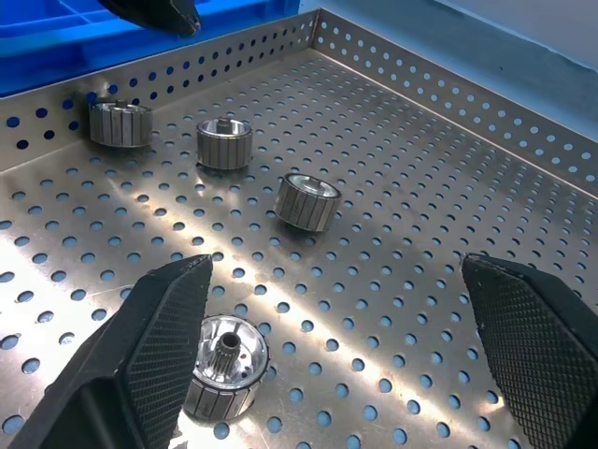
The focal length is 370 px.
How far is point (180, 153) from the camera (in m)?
0.272
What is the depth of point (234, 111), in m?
0.320
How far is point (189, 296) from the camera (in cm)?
8.5
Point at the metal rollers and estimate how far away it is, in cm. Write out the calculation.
Position in the image: (307, 202)
Endpoints: (279, 191), (334, 214)
Size in pixels = √((334 - 279)² + (214 - 191)²) = 60 px
Actual size ≈ 3.7 cm
Distance from the camera = focal length · actual size / size in pixels = 370 · 3.7 / 60 = 22.8 cm
